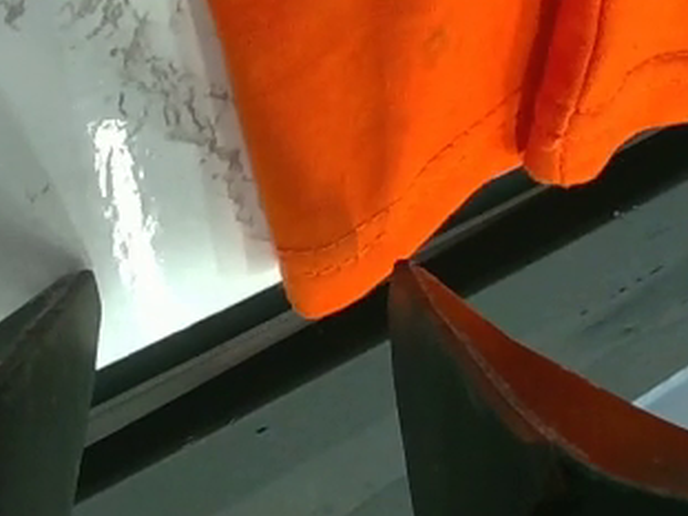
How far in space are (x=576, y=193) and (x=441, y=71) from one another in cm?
10.0

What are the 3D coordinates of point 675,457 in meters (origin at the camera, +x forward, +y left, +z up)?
(0.075, -0.027, -0.016)

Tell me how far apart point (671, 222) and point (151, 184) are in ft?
0.592

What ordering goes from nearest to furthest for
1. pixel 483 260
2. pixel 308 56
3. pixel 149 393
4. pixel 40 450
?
pixel 40 450
pixel 308 56
pixel 149 393
pixel 483 260

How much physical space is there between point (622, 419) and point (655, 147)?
17.5 cm

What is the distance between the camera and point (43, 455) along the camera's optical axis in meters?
0.109

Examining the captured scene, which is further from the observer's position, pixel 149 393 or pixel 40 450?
pixel 149 393

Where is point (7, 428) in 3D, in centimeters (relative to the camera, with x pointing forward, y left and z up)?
(9.2, 3.6, -1.8)

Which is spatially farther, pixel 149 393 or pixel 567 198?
pixel 567 198

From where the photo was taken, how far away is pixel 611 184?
0.796 ft

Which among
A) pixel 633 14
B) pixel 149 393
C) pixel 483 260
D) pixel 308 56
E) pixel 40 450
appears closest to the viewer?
pixel 40 450

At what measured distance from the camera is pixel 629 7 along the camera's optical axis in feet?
0.517

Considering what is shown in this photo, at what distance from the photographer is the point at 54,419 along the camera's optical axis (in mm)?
114

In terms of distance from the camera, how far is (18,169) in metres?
0.125

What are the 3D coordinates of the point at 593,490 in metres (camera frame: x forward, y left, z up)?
(0.064, -0.017, -0.016)

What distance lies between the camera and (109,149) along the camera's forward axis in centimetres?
13.2

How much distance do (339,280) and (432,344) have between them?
0.167 feet

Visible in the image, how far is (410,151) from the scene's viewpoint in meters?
0.155

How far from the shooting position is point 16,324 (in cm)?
11.2

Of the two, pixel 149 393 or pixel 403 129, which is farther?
pixel 149 393

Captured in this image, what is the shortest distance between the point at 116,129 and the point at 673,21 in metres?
0.109

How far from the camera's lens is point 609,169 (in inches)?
9.46
